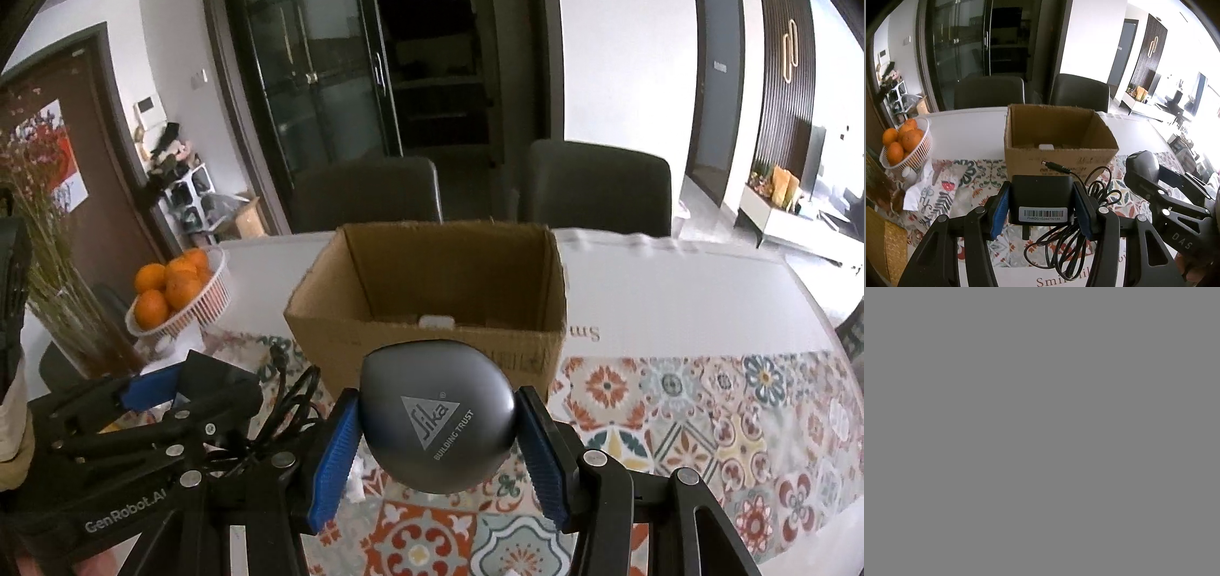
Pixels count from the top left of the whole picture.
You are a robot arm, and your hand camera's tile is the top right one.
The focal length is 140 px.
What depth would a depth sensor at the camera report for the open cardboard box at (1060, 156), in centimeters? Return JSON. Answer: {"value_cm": 25.0}
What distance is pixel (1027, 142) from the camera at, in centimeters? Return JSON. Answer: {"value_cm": 41.7}
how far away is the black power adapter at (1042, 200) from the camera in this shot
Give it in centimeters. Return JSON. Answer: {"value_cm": 9.9}
